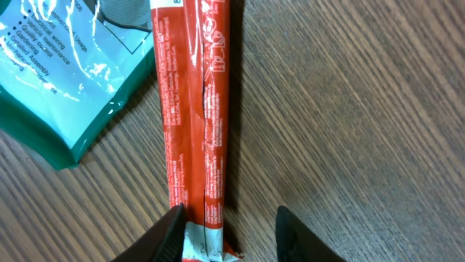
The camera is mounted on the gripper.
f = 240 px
1. Are the gripper and the red packet at [191, 21] aligned to within 40 mm? (yes/no)
No.
2. Distance from the jaw tips to the red packet at [191, 21] along the approach axis? I need it in mm.
21
